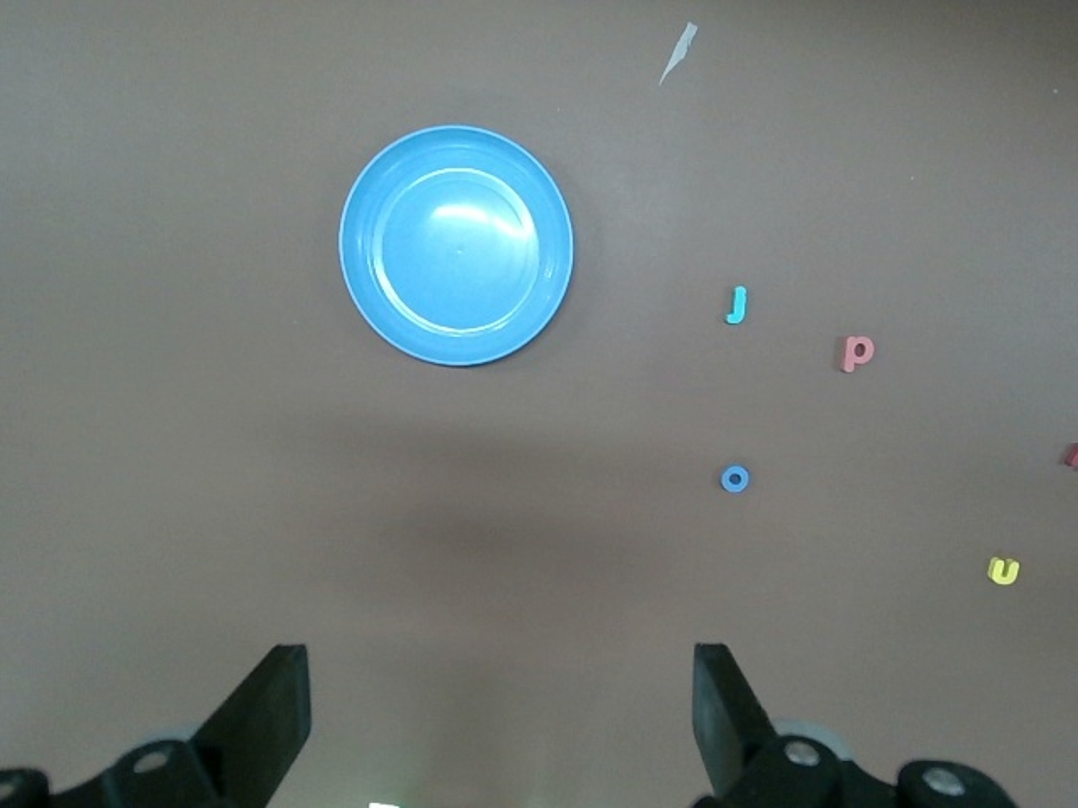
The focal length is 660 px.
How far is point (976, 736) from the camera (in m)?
0.650
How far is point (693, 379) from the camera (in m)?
0.592
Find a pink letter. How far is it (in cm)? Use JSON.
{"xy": [859, 345], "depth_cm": 58.6}
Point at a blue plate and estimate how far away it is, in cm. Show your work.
Pixel: (455, 223)
Endpoints: (456, 127), (456, 364)
Span in pixels = 364 − 127 = 237 px
True span ≈ 19.8 cm
Distance = focal length × true span ÷ span in pixels = 660 × 19.8 ÷ 237 = 55.1 cm
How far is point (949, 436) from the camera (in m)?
0.600
